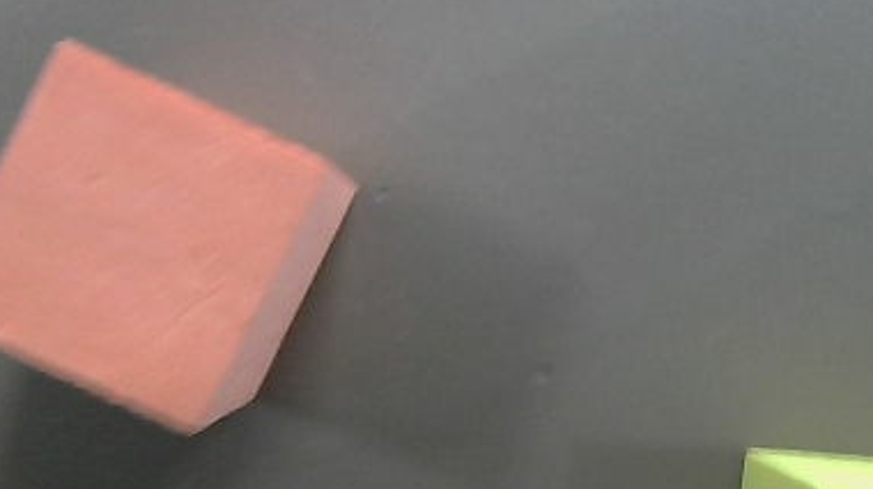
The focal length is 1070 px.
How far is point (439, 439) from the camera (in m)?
0.28
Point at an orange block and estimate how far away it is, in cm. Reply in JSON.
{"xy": [148, 235], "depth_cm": 22.0}
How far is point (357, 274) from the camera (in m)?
0.28
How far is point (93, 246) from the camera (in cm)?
21.9
